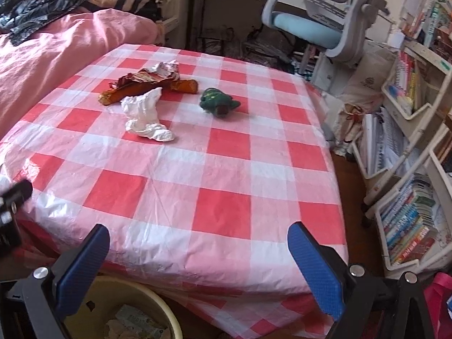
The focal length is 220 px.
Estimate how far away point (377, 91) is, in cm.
69.3
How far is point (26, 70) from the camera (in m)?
0.317
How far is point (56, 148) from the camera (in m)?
0.247
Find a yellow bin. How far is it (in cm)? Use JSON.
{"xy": [175, 322], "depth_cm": 26.6}
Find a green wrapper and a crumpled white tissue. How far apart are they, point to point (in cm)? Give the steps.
Green wrapper: pixel (218, 102), depth ≈ 31.2 cm
Crumpled white tissue: pixel (146, 119), depth ≈ 28.5 cm
Offset across the image ≈ 10.3 cm
Depth offset = 31.2 − 28.5 = 2.7 cm
Straight-line distance = √(offset across the image² + depth offset²) = √(10.3² + 2.7²) = 10.6 cm
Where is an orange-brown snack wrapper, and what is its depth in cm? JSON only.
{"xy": [145, 85], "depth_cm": 33.2}
